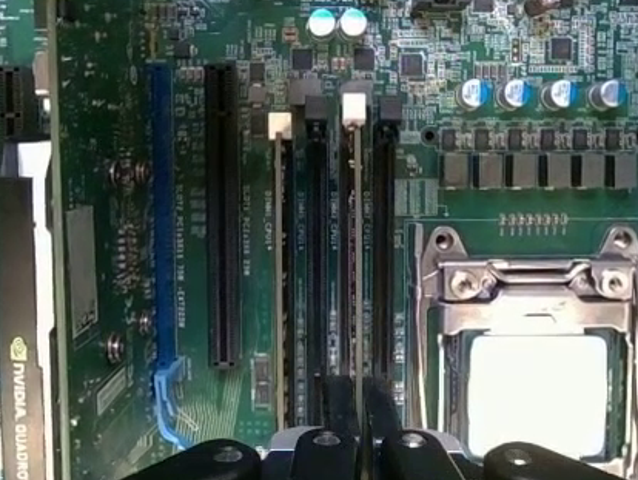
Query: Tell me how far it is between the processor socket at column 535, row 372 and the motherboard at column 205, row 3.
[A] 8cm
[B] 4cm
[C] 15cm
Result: [C]
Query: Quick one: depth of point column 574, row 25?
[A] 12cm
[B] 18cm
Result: [B]
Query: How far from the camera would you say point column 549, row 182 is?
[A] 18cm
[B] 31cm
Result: [A]
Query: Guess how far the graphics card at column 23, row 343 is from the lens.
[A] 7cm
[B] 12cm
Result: [B]
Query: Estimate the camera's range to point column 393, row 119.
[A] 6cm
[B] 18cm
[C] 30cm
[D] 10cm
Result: [B]
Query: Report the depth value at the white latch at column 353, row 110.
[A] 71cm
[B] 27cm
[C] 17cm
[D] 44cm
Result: [C]
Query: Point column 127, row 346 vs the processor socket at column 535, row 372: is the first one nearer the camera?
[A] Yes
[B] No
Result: [A]
